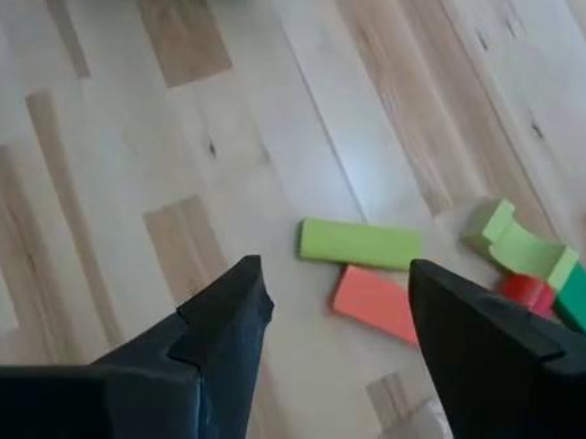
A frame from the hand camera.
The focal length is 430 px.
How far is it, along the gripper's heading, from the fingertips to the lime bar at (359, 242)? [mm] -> 148 mm.
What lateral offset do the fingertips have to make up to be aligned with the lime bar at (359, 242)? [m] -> I'd say 0.026 m right.
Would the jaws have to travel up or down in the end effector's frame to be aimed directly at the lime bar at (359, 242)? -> The gripper should go down.
